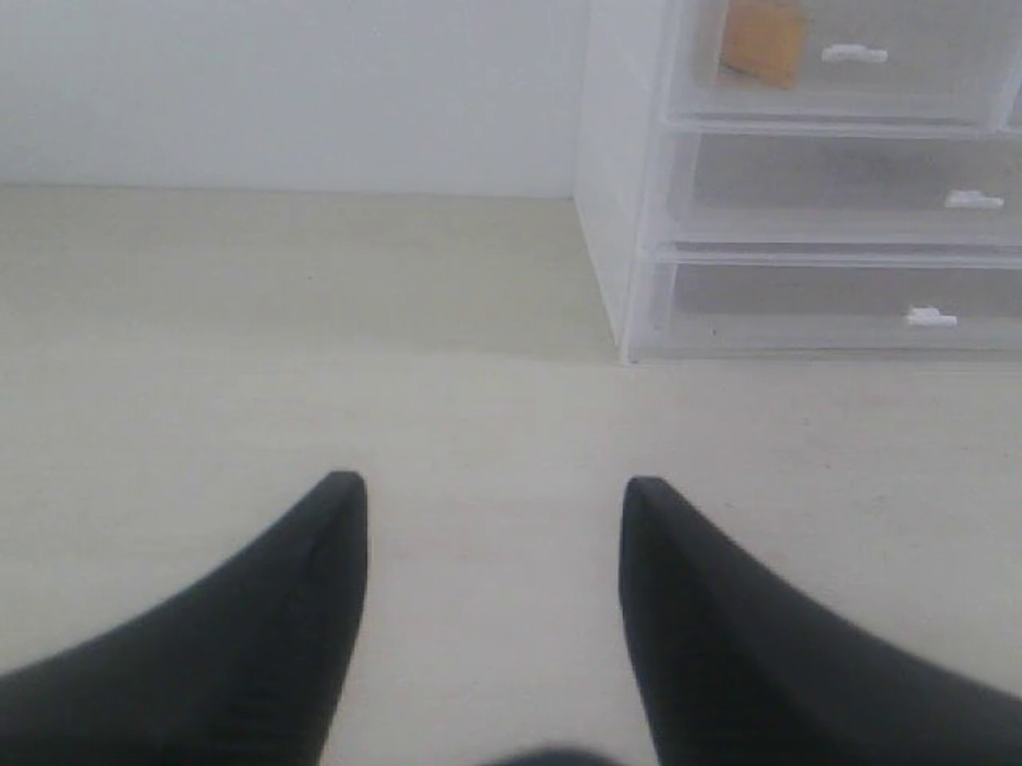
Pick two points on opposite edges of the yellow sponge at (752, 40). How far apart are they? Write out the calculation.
True span ~ 4.1 cm
Endpoints: (724, 35), (803, 50)
Apparent span = sqrt((803 - 724)**2 + (50 - 35)**2) = 80 px
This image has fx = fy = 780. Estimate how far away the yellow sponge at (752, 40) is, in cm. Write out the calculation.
Distance from the camera = focal length * true span / apparent span = 780 * 4.1 / 80 = 40.0 cm
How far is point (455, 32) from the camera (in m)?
0.604
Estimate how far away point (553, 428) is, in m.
0.432
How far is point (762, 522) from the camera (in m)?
0.379
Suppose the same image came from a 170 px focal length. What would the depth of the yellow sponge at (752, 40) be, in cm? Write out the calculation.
Distance from the camera = focal length * true span / apparent span = 170 * 4.1 / 80 = 8.7 cm
